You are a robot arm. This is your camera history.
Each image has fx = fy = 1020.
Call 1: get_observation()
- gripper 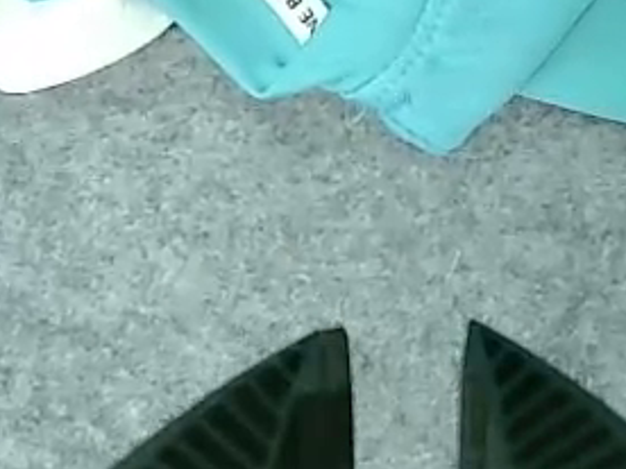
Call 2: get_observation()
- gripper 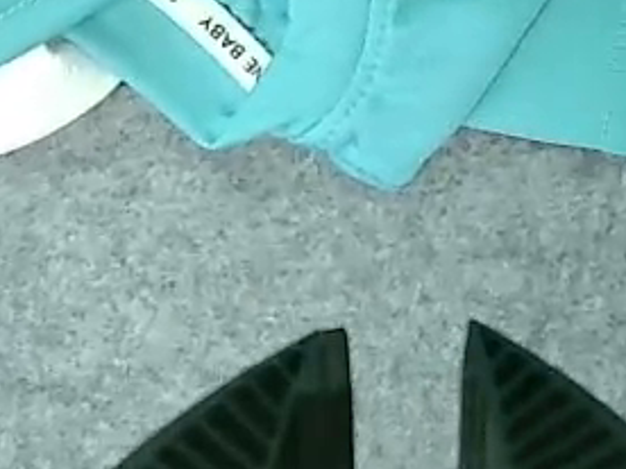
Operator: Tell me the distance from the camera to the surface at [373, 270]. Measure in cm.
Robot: 24.8
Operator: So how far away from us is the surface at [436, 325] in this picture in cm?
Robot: 24.8
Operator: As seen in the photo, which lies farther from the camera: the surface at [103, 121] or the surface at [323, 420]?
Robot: surface at [103, 121]
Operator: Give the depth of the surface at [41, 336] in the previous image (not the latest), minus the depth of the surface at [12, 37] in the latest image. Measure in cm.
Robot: 4.7
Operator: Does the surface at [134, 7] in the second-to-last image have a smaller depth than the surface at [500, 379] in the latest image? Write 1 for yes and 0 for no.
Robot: 0
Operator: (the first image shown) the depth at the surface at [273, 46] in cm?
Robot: 23.4
